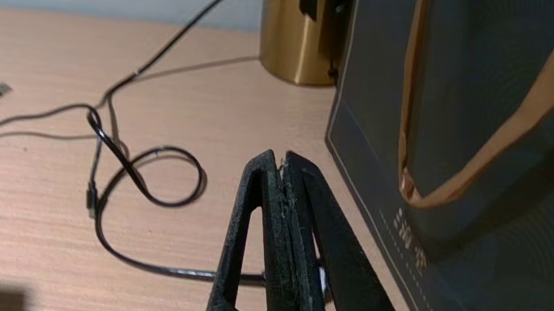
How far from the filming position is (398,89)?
1.071 feet

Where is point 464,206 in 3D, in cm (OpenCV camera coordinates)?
(10.3, 2.9, 27.3)

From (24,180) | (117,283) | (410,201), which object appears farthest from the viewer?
(24,180)

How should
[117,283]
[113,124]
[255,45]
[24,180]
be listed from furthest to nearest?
[255,45]
[113,124]
[24,180]
[117,283]

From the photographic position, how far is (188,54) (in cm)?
58.0

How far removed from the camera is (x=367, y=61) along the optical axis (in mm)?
367

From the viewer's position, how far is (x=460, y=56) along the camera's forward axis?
0.260 m

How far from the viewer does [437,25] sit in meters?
0.274

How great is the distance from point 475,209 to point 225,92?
1.059 ft

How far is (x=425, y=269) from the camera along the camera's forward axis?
320 millimetres

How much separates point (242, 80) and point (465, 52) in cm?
32.2

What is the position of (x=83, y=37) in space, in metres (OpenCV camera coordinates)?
(-0.242, -0.147, 0.590)

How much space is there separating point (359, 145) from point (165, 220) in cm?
16.7

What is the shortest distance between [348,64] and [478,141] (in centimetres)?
16.9

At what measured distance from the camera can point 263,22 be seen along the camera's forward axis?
1.831 ft

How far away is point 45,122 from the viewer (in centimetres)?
45.8

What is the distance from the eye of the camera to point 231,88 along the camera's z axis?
53.1 cm

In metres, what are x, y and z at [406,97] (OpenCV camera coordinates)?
(0.071, -0.032, 0.275)

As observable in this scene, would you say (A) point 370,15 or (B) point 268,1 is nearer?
(A) point 370,15

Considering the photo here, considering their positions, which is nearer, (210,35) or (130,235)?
(130,235)

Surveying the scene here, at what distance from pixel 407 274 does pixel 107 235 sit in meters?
0.225

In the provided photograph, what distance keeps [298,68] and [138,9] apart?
0.251 metres

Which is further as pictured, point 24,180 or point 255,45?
point 255,45
